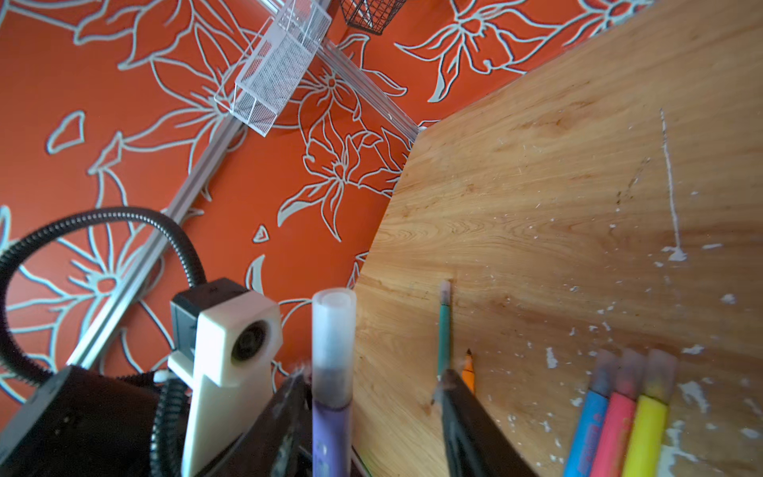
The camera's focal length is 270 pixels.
(1) how far should the hand go to the side and up or down to be in front of the purple pen located at column 332, row 302
Report lengths in centimeters. Roughly is fine.
Solution: 1 centimetre to the left; 3 centimetres up
(2) How much left-right adjustment before the fingers are lined up with the blue pen located at column 602, row 380, in centimeters? Roughly is fine.
Solution: 20 centimetres to the right
(3) What's the fingertip-to-target distance if the target is the cap located at column 629, row 376, in centimeters? Roughly is fine.
Solution: about 25 centimetres
